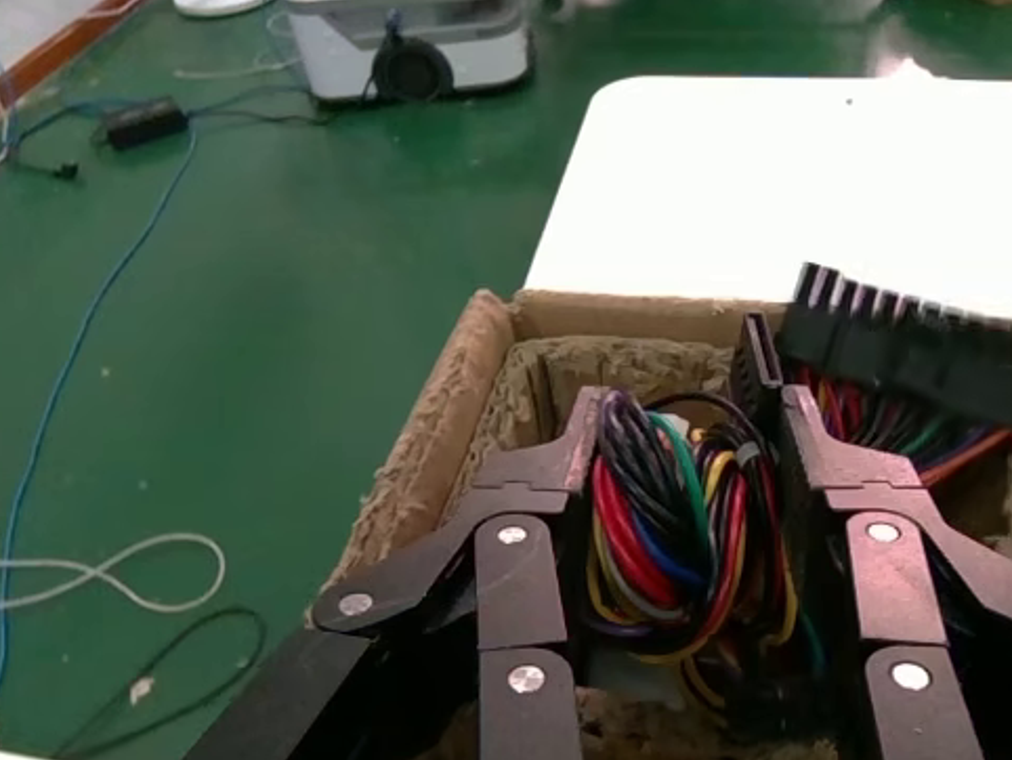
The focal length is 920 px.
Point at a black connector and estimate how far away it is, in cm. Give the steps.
Position in the image: (150, 120)
Edges: (103, 134), (184, 112)
Size in pixels = √((184 − 103)² + (134 − 112)²) = 84 px
Actual size ≈ 21.1 cm
Depth = focal length × actual size ÷ size in pixels = 920 × 21.1 ÷ 84 = 231.1 cm
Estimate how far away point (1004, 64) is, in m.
2.434
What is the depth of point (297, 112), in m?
2.495
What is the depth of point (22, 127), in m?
2.536
